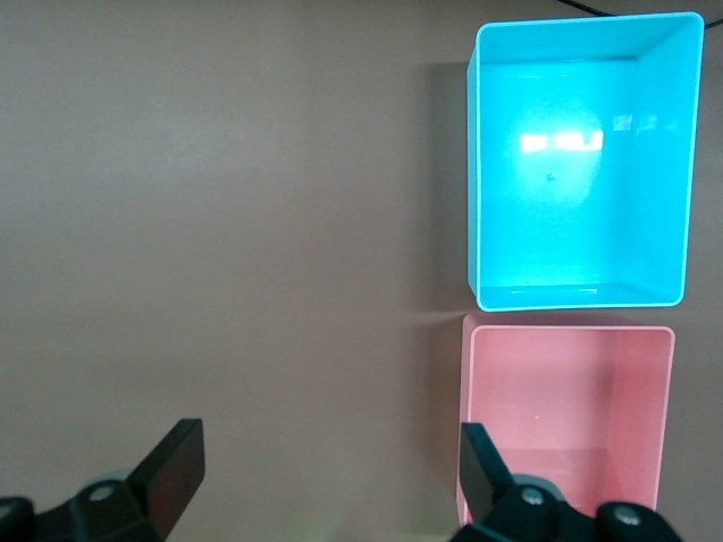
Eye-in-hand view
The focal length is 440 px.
Operator: Distance of the point at (696,73) from the lens?
Robot: 18.8 inches.
Operator: Distance of the point at (86,294) from the lens?
Robot: 25.1 inches.
Operator: Distance of the point at (638,25) from the lens?
Robot: 19.1 inches.
Operator: Distance of the point at (327,71) from the lens?
Robot: 22.9 inches.
Operator: Distance of the point at (334,25) from the lens?
Robot: 22.6 inches.
Operator: Distance of the point at (189,40) from the lens?
Robot: 22.9 inches.
Operator: i need the depth for the point at (684,25)
Robot: 19.1 inches.
